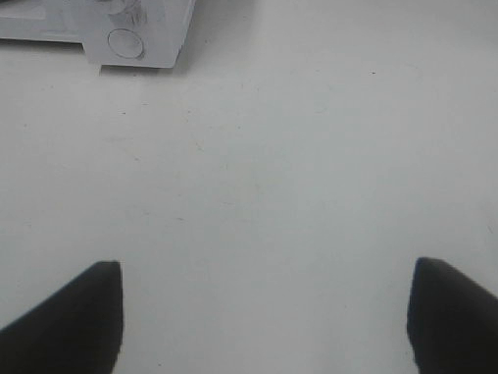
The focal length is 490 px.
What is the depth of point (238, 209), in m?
0.428
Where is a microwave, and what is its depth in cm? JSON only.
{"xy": [124, 4], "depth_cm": 44.9}
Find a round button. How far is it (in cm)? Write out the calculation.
Location: (125, 43)
Endpoints: (109, 43), (142, 43)
Span in pixels = 142 - 109 = 33 px
True span ≈ 3.4 cm
Depth = focal length × true span / span in pixels = 490 × 3.4 / 33 = 50.5 cm
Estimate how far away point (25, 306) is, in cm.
37.0
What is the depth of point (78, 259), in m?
0.395
